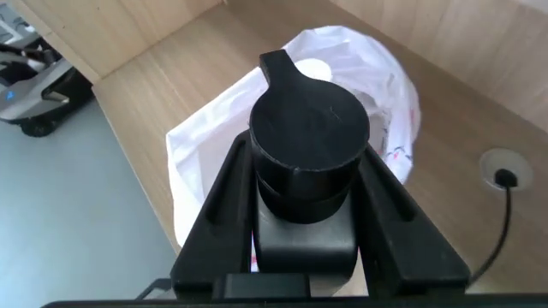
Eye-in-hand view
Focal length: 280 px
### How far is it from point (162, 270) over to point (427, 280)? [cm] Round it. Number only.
119

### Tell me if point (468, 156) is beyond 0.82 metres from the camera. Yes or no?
no

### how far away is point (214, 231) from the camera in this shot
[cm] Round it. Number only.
8

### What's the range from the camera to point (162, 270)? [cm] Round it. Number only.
107

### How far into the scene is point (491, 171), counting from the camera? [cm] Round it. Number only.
36

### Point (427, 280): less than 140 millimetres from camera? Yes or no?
yes

